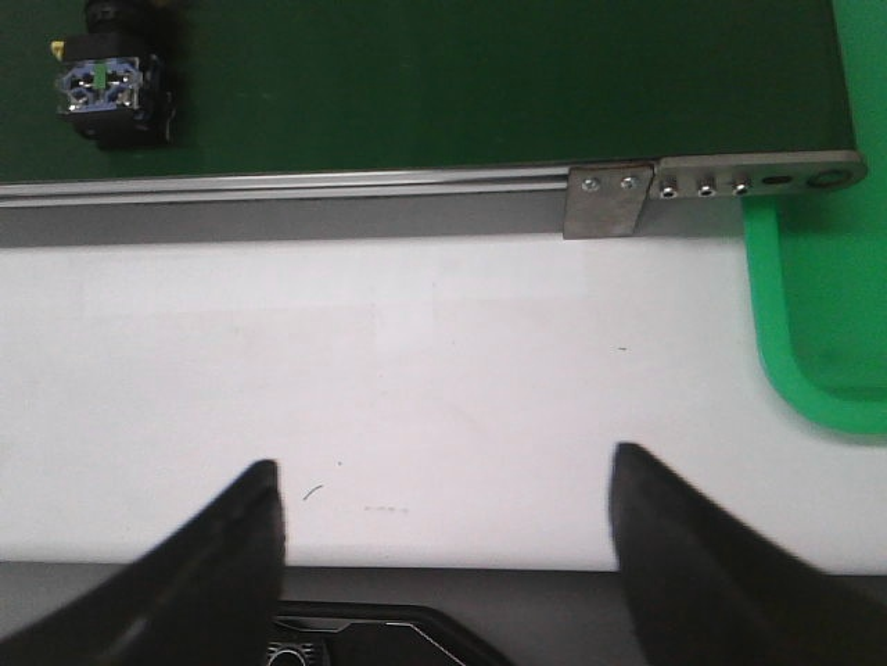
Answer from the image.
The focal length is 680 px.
The lateral offset of the metal bracket from the gripper fingertips is 0.07 m right.
The green plastic tray at (818, 249) is positioned to the gripper's right.
Along the tool axis, the green plastic tray at (818, 249) sits beyond the tool tip by 0.20 m.
For pointing at the metal bracket, the required shift in the wrist image is up.
